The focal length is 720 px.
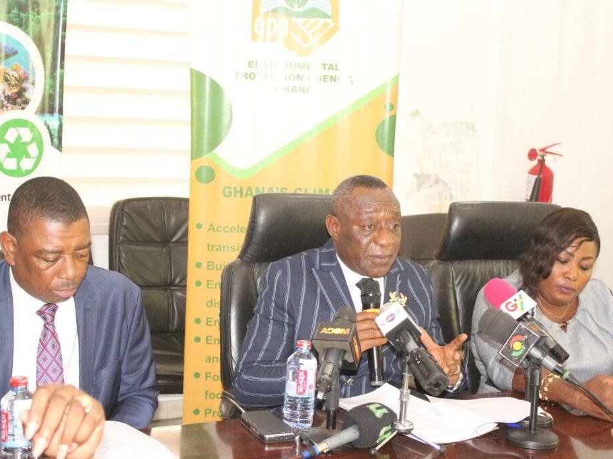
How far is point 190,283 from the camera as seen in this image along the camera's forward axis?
3.53 m

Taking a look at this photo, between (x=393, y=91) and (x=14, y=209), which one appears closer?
(x=14, y=209)

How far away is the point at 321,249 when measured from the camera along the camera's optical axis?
2581mm

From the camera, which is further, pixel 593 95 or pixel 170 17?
pixel 593 95

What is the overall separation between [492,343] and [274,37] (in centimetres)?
185

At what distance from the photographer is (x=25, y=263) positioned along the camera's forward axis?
6.57ft

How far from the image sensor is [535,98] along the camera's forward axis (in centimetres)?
500

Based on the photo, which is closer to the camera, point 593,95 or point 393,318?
point 393,318

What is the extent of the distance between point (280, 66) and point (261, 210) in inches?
48.6

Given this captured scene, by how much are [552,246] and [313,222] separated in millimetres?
892

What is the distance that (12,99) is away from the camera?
3.31 metres

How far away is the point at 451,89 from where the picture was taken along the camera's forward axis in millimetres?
4792

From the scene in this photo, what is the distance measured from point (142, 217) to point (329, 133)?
1.15 m

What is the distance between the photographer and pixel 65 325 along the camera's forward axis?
2162 millimetres

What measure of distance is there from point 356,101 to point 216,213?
915mm

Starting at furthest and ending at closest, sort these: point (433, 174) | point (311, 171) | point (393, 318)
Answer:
point (433, 174), point (311, 171), point (393, 318)

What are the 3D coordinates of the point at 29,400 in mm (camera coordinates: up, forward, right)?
(-386, 1614, -623)

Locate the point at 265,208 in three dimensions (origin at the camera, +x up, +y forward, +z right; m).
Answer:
(0.08, 2.60, -0.15)

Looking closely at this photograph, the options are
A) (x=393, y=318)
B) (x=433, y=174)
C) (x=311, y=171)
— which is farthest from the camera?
(x=433, y=174)

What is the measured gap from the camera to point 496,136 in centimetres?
491

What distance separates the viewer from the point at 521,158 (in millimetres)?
4997

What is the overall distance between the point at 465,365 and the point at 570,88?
299cm

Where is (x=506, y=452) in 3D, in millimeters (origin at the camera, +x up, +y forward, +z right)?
(-577, 1864, 516)
